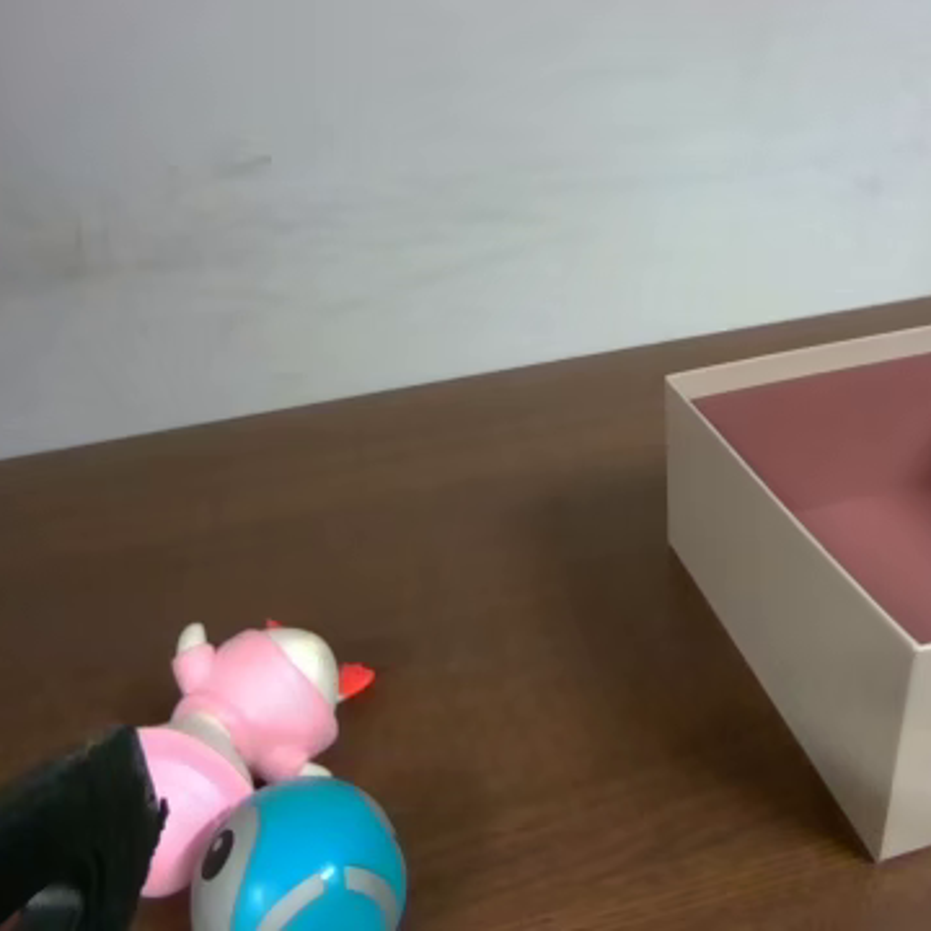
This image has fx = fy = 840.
1. Is the horizontal gap from the pink toy to the right edge bigger than half the image width?
[A] no [B] yes
B
2. Cutting away the image from the top down, is the blue ball gone before the pink toy?
[A] yes [B] no
B
